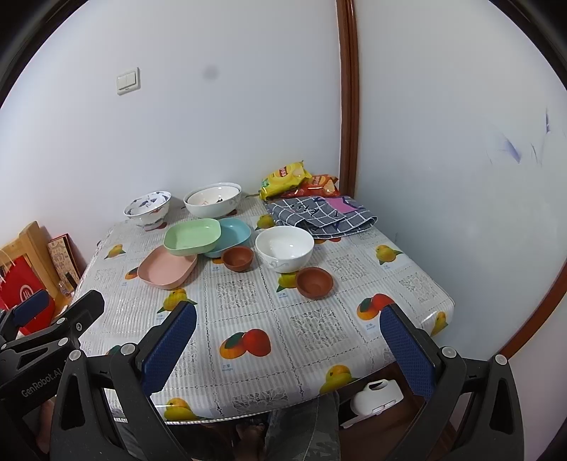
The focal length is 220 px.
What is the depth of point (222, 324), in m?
0.355
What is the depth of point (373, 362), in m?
0.295
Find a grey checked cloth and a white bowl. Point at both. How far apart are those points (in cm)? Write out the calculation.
Grey checked cloth: at (325, 216), depth ≈ 60.6 cm
White bowl: at (284, 247), depth ≈ 49.9 cm
Difference across the image ≈ 14.1 cm
Depth difference = 60.6 − 49.9 = 10.7 cm
Straight-line distance = √(difference across the image² + depth difference²) = √(14.1² + 10.7²) = 17.7 cm
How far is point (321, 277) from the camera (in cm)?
41.9
